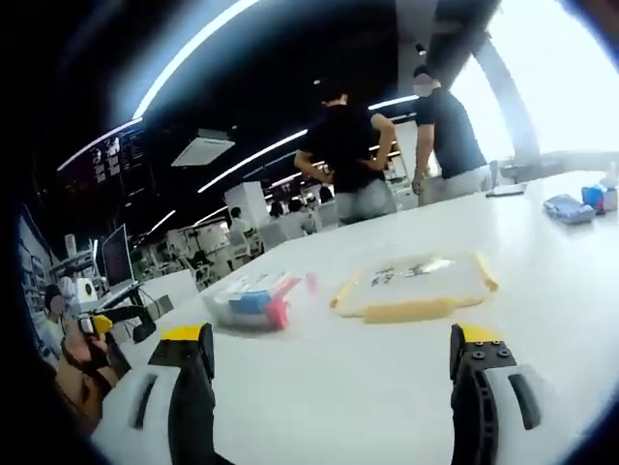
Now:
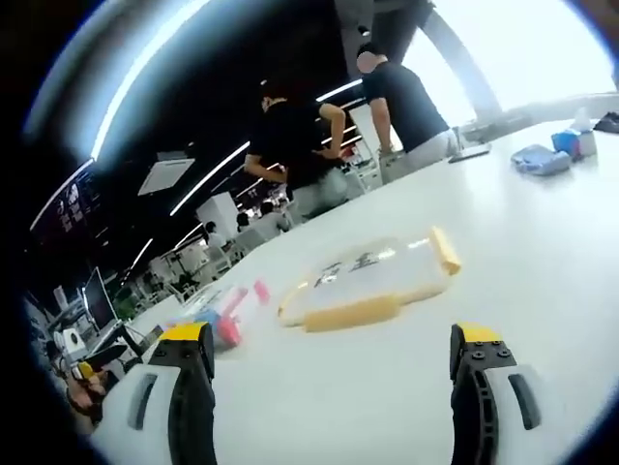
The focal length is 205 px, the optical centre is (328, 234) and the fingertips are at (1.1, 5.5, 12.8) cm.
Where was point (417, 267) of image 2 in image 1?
[463, 282]
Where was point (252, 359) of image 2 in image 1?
[303, 342]
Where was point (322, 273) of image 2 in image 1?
[376, 275]
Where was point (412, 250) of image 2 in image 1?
[457, 267]
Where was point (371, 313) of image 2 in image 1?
[426, 313]
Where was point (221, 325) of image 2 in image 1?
[271, 306]
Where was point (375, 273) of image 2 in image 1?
[427, 282]
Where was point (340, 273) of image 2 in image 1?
[395, 278]
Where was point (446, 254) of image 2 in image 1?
[488, 274]
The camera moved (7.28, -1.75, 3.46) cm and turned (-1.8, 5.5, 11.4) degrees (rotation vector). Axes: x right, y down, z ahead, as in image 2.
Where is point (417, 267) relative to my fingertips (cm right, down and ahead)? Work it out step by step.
Same point in image 1: (463, 282)
Lens distortion: too large to triangulate
Depth ≈ 22.4 cm
Right of the camera ≈ 10.5 cm
Down from the camera ≈ 3.9 cm
From the fingertips = (right, down, depth) − fingertips = (10.5, 3.9, 22.4) − (1.1, 5.5, 12.8) = (9.4, -1.6, 9.6) cm
Between the fingers? no
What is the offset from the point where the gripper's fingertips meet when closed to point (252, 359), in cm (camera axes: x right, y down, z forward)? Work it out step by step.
Same point in image 1: (303, 342)
Lens distortion: too large to triangulate
Depth ≈ 22.2 cm
Right of the camera ≈ -10.1 cm
Down from the camera ≈ 16.6 cm
From the fingertips = (right, down, depth) − fingertips = (-10.1, 16.6, 22.2) − (1.1, 5.5, 12.8) = (-11.2, 11.1, 9.4) cm
Between the fingers? no
